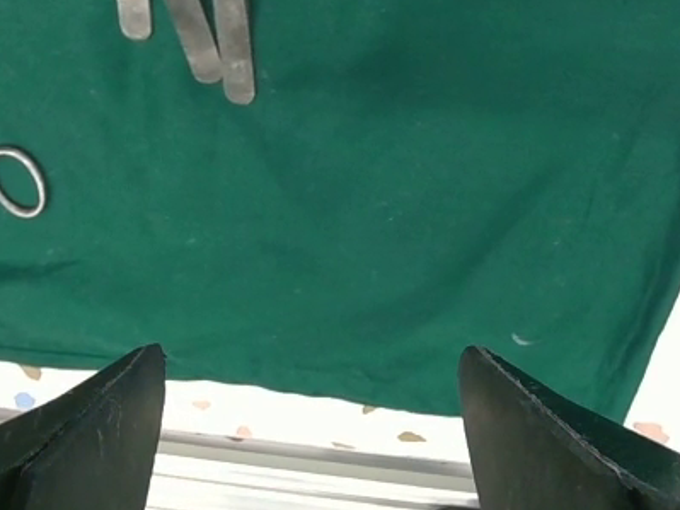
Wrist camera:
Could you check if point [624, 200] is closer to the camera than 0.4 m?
Yes.
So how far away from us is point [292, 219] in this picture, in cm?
24.2 cm.
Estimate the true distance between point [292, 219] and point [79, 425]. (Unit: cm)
15.3 cm.
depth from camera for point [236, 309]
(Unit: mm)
266 mm.
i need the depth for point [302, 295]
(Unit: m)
0.259 m.
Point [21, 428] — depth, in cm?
9.4 cm.
